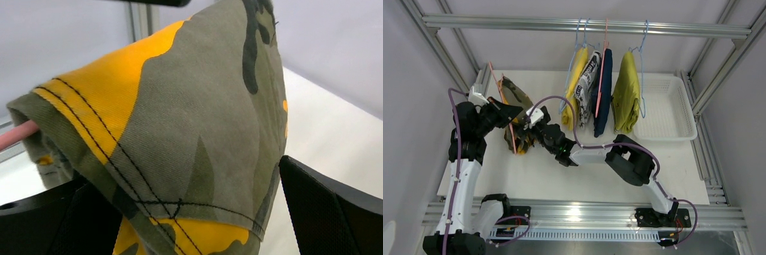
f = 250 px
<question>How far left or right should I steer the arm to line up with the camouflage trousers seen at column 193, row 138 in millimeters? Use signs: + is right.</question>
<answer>-7</answer>
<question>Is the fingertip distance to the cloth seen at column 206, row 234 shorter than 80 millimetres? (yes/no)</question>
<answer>yes</answer>
